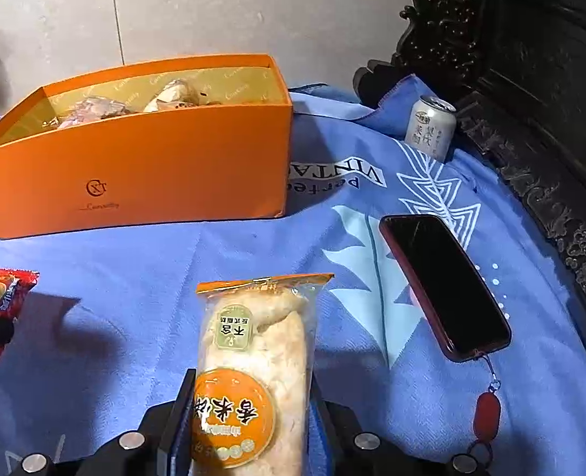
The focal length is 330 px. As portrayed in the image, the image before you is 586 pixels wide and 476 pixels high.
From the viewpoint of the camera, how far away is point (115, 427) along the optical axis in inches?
6.49

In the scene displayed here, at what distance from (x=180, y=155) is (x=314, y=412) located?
0.758 ft

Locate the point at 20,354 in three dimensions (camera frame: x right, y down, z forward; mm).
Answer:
(-217, 85, 187)

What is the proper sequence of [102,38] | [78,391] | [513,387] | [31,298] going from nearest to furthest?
[78,391] < [513,387] < [31,298] < [102,38]

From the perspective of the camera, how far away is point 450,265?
0.954ft

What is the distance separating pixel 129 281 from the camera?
0.830ft

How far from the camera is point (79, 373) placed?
18.8cm

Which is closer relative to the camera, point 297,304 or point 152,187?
point 297,304

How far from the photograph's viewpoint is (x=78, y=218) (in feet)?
0.93

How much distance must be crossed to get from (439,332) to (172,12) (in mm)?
567

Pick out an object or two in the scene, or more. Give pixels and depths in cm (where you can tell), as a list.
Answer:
- blue cloth (119, 272): 25.9 cm
- white can (430, 127): 40.9 cm
- red charm (486, 416): 19.0 cm
- clear orange-labelled rice cake packet (254, 402)
- orange box (141, 181): 26.8 cm

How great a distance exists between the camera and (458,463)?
0.195 ft

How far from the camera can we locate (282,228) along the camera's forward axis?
0.31m

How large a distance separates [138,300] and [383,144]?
0.35 metres

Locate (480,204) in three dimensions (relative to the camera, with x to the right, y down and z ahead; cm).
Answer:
(22.8, -4.9, 36.0)

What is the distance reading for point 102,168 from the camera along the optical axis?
251 mm

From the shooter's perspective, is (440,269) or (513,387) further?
(440,269)

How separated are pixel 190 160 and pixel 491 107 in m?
0.43
